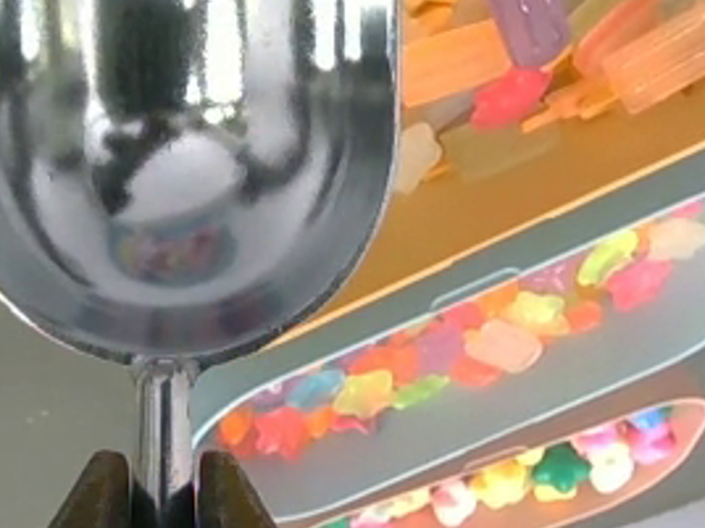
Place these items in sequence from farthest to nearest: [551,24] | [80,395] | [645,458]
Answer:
1. [645,458]
2. [80,395]
3. [551,24]

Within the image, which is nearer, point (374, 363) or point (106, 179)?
point (106, 179)

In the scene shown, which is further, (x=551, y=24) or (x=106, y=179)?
(x=551, y=24)

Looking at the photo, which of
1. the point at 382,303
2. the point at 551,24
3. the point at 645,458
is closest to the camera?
the point at 551,24

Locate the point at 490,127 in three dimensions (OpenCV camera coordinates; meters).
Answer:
(0.032, -0.032, 0.257)

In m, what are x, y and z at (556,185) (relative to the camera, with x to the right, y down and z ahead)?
(0.048, -0.018, 0.258)

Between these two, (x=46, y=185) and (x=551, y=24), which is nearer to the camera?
(x=46, y=185)

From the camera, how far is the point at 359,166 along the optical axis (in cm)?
12.9

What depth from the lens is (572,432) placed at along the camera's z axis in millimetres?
383

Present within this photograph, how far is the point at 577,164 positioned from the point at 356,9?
146mm

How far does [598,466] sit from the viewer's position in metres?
0.452

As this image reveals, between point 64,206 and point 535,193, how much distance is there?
0.522ft

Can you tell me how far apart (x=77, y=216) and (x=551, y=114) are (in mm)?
160

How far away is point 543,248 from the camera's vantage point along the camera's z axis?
0.277 m

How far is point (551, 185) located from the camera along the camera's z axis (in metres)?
0.258

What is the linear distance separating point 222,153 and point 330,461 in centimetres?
25.1

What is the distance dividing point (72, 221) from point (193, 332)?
0.020 m

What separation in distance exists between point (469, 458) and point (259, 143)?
0.271 m

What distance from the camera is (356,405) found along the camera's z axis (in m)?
0.347

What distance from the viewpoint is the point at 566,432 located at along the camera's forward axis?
383 mm

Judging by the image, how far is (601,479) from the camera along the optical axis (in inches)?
18.05

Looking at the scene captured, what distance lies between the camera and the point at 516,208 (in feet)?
0.845

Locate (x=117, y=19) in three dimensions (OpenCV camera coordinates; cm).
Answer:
(-2.6, -2.7, 11.3)
